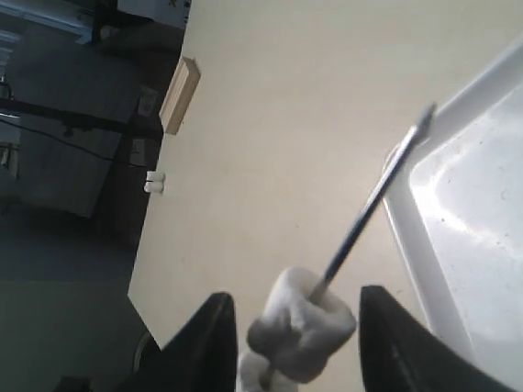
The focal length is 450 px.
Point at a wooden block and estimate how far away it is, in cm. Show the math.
Position in the image: (186, 77)
Edges: (165, 131), (192, 60)
Size in pixels = √((192 - 165)² + (131 - 60)²) = 76 px
True size ≈ 11.8 cm
Depth = focal length × true size / size in pixels = 450 × 11.8 / 76 = 69.9 cm
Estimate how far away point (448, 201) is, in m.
0.278
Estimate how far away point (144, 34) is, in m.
1.563
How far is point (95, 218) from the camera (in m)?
1.697
